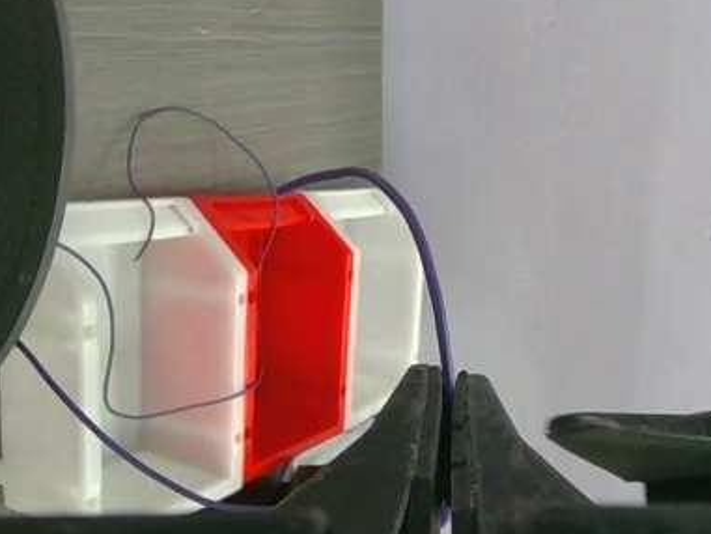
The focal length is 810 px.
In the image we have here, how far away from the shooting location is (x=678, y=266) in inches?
27.25

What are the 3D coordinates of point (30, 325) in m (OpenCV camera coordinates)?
(-0.161, 0.030, 0.426)

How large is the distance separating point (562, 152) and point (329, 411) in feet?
1.039

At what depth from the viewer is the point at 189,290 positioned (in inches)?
20.14

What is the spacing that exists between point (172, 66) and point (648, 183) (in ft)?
1.337

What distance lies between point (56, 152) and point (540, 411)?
0.649 m

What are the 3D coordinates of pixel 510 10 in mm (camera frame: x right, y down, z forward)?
(140, -229, 716)

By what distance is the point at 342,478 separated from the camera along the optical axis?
0.303 feet

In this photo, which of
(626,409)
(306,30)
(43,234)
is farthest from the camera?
(626,409)

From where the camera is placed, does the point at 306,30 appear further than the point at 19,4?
Yes

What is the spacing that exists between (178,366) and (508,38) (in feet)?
1.369

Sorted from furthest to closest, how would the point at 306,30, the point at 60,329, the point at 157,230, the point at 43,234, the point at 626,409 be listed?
the point at 626,409
the point at 306,30
the point at 157,230
the point at 60,329
the point at 43,234

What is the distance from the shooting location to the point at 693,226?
67.8 cm

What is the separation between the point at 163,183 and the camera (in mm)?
543

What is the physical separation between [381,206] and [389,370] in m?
0.147

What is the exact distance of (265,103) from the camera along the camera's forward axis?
620 millimetres

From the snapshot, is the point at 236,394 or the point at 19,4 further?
the point at 236,394

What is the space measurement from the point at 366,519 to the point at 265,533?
0.047 meters

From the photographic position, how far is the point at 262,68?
0.612 metres

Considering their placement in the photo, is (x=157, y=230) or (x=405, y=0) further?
(x=405, y=0)

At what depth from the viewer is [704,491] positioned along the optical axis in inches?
10.07

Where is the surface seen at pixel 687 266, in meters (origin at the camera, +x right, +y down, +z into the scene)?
(0.296, -0.001, 0.688)

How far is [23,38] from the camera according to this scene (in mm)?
240
